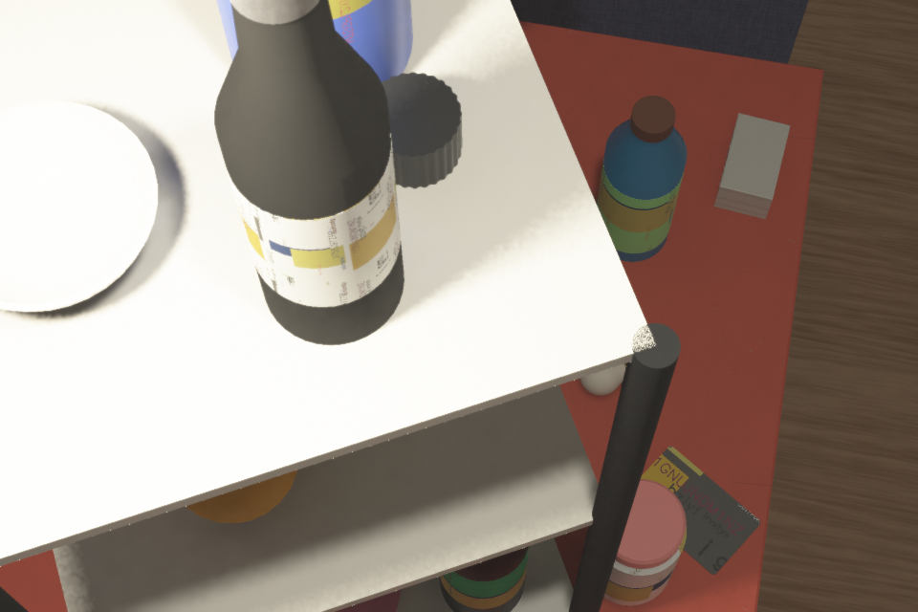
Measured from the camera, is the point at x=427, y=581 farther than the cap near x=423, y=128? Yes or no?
Yes
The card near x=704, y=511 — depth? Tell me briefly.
Around 1.151 m.
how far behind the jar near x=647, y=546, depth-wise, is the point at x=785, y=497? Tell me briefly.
About 0.986 m further away.
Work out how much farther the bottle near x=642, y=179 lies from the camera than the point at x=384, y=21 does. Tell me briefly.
Something like 0.459 m.
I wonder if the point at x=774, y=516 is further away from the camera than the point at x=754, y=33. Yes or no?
Yes
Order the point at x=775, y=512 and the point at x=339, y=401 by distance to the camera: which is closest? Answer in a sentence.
That would be the point at x=339, y=401.
